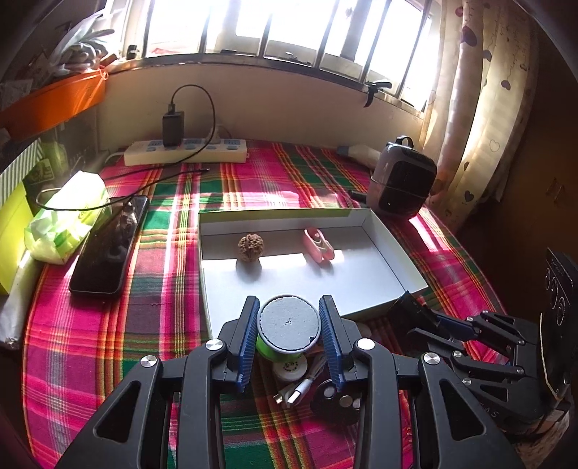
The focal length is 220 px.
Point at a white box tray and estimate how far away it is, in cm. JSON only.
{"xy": [370, 272], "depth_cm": 27.0}
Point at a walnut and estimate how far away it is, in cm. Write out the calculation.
Position in the image: (251, 243)
Edge pixels: (251, 234), (251, 261)
Apparent span = 261 - 234 = 27 px
Real span ≈ 2.9 cm
Depth = focal length * real span / apparent span = 220 * 2.9 / 27 = 23.6 cm
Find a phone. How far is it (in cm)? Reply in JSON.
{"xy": [99, 274], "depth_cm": 17.2}
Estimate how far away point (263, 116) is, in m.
0.48
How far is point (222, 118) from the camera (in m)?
0.45
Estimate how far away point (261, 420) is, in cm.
13.3
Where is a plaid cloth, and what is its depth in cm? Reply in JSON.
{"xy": [259, 430], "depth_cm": 12.6}
